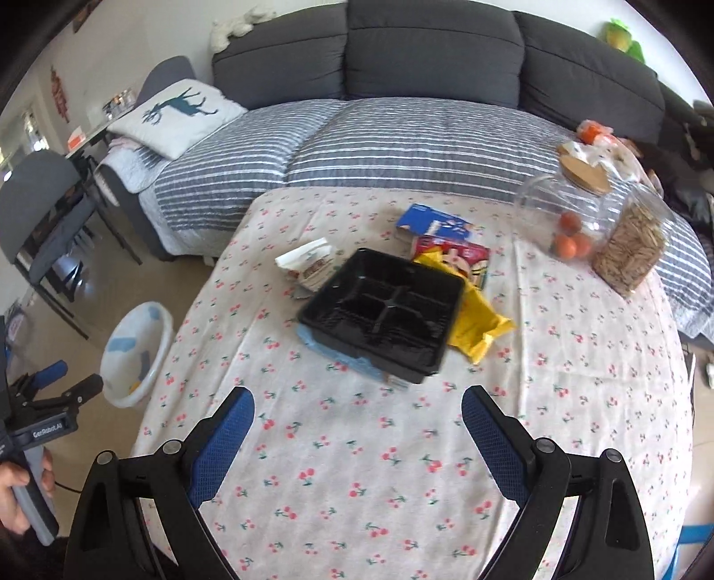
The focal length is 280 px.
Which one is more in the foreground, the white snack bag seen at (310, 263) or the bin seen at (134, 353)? The white snack bag, by the look of it.
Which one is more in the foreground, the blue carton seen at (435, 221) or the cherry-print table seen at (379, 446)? The cherry-print table, by the look of it.
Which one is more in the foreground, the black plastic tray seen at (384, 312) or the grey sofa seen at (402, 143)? The black plastic tray, by the look of it.
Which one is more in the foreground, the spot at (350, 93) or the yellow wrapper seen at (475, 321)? The yellow wrapper seen at (475, 321), by the look of it.
